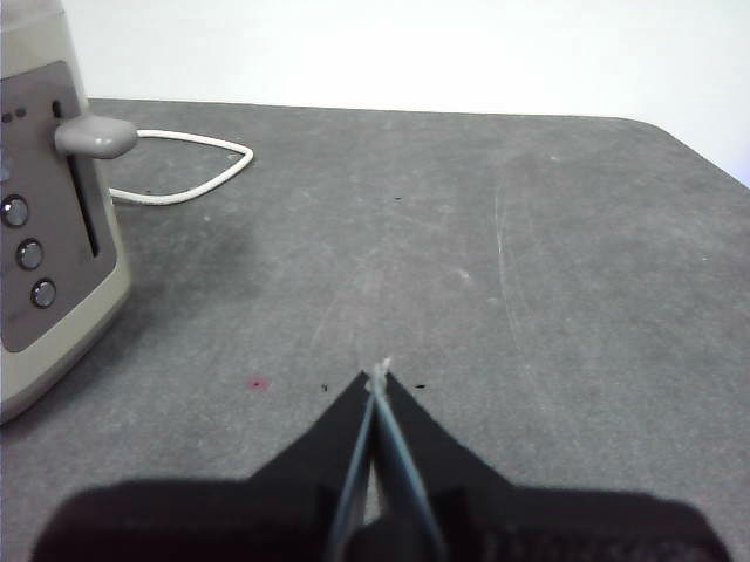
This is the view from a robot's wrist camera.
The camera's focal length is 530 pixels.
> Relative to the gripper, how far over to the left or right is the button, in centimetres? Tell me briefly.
Estimate: 15.2 cm left.
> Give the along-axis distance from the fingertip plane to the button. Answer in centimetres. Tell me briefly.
Estimated 10.2 cm.
